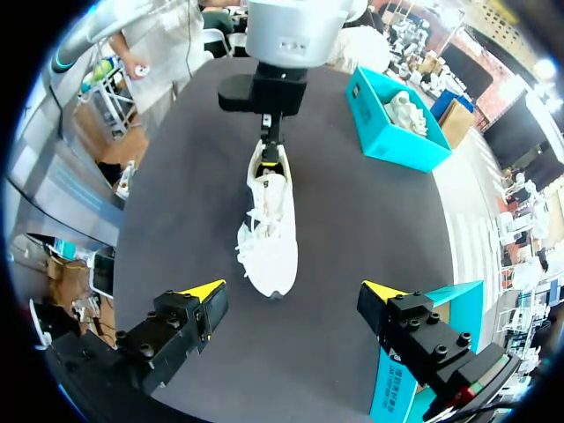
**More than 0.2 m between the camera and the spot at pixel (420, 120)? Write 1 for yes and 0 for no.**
1

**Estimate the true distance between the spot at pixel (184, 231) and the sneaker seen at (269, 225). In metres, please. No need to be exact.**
0.20

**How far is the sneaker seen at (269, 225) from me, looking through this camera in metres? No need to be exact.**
0.30

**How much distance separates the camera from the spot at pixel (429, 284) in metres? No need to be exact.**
0.40

